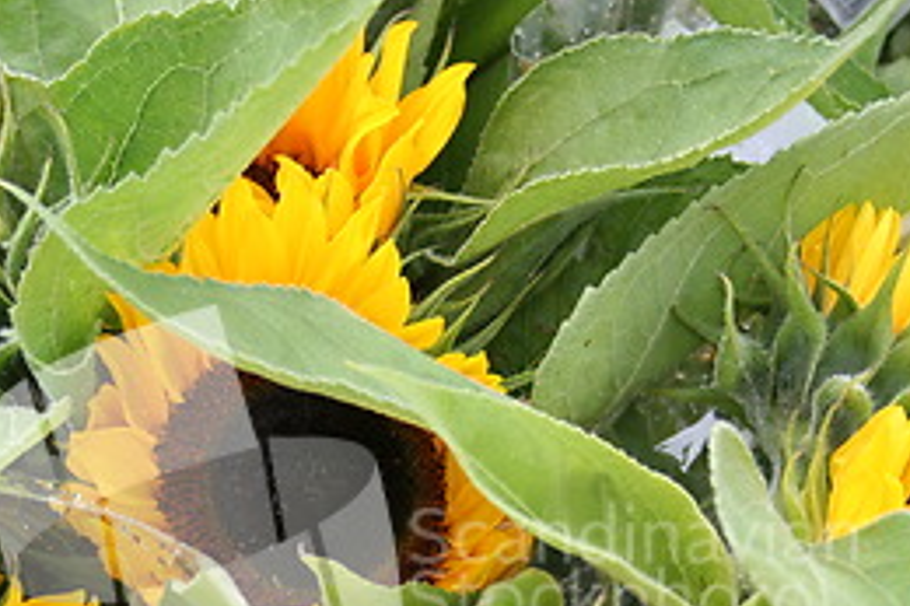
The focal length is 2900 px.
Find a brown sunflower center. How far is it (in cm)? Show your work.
Location: (299, 488)
Edge pixels: (155, 450), (442, 527)
Apparent span = √((442 - 155)² + (527 - 450)²) = 297 px
True span ≈ 7.0 cm
Distance from the camera = focal length × true span / apparent span = 2900 × 7.0 / 297 = 68.4 cm
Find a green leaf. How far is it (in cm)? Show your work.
Location: (467, 418)
Edge pixels: (61, 229), (733, 593)
Apparent span = √((733 - 61)² + (593 - 229)²) = 764 px
True span ≈ 16.1 cm
Distance from the camera = focal length × true span / apparent span = 2900 × 16.1 / 764 = 61.1 cm
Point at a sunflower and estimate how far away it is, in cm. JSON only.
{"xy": [278, 436], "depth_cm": 68.3}
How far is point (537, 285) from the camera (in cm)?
73.9
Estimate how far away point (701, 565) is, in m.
0.623
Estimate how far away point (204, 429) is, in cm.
67.7
